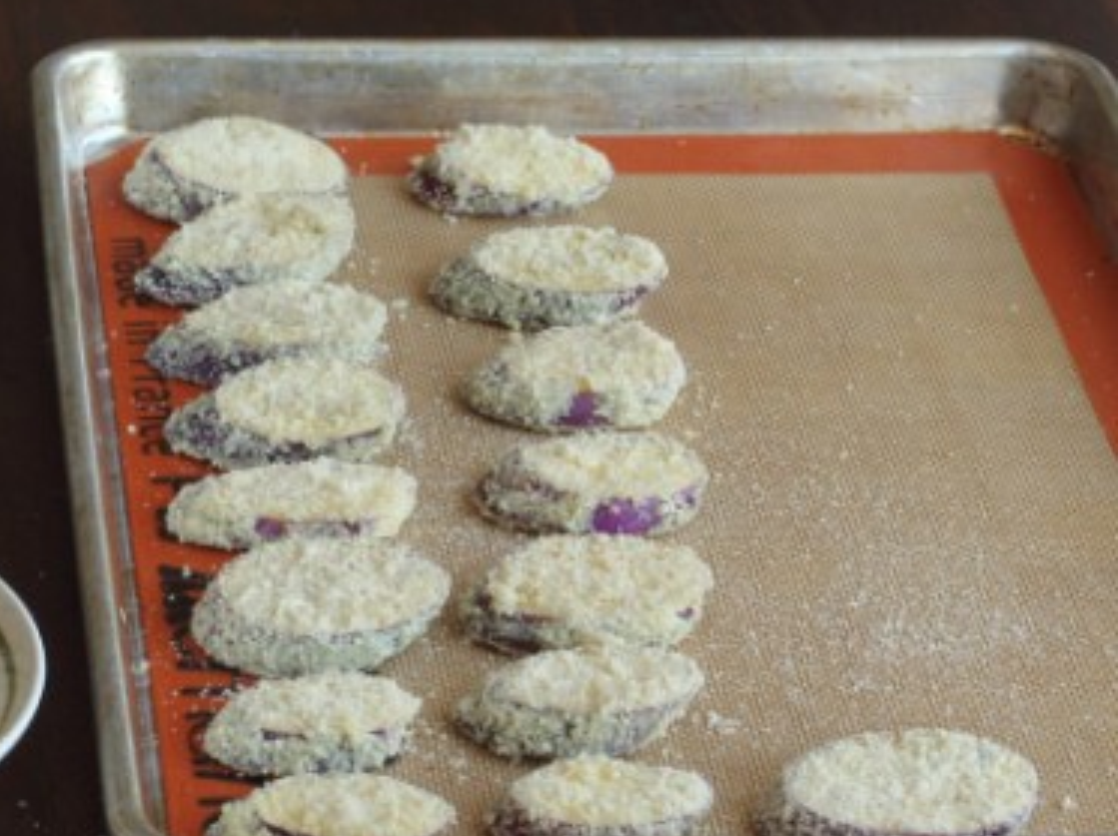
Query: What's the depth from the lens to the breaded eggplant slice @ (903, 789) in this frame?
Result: 45.3 inches.
